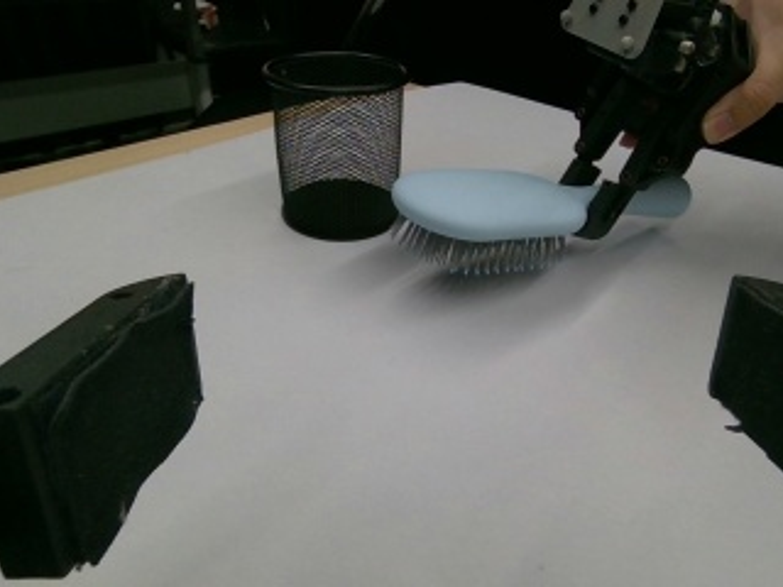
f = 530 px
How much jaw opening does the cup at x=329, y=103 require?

7.5cm

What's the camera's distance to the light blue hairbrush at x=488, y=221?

27.9cm

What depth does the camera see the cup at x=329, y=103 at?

29.5cm

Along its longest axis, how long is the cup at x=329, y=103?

12.7cm

